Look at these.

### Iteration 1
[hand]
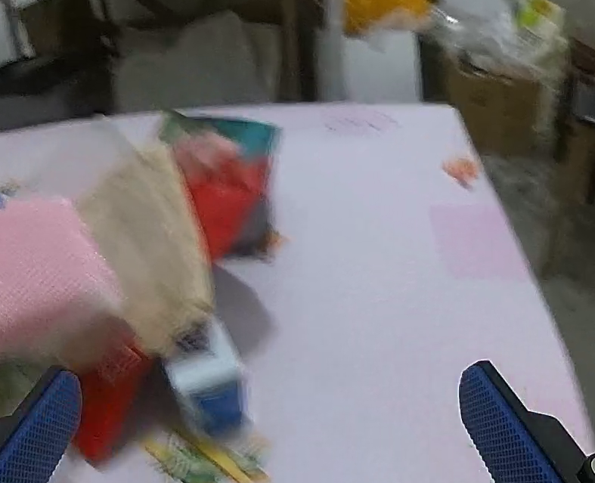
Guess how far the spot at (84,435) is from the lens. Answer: Approximately 0.216 m
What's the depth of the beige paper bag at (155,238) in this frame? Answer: Approximately 0.268 m

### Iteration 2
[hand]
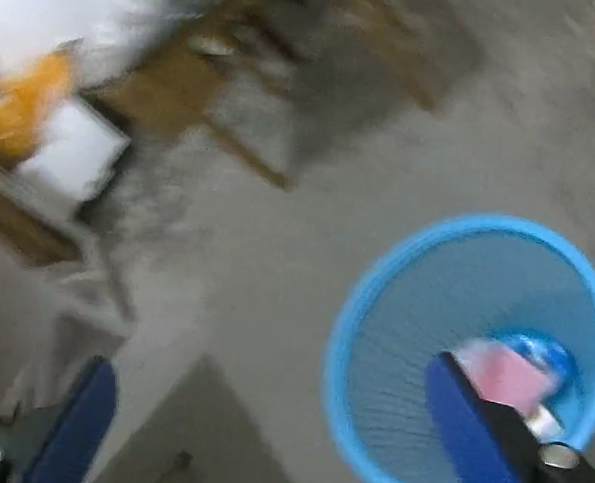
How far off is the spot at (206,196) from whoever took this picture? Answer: Approximately 1.114 m
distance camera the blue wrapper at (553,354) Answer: Approximately 0.439 m
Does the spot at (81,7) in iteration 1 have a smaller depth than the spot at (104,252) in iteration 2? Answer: No

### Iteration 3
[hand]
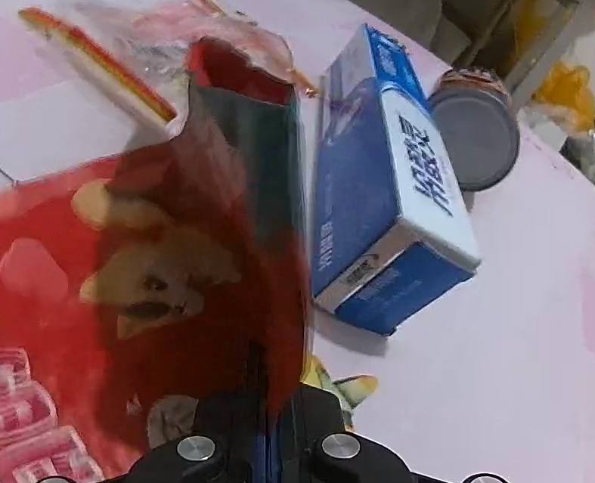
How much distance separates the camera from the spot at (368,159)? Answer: Approximately 0.164 m
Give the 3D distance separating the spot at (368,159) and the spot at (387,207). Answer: Approximately 0.034 m
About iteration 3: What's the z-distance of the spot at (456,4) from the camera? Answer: Approximately 1.468 m
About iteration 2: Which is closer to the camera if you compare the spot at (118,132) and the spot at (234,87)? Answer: The spot at (234,87)
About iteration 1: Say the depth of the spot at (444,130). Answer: Approximately 0.508 m
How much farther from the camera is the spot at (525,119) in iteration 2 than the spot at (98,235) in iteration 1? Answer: 0.360 m
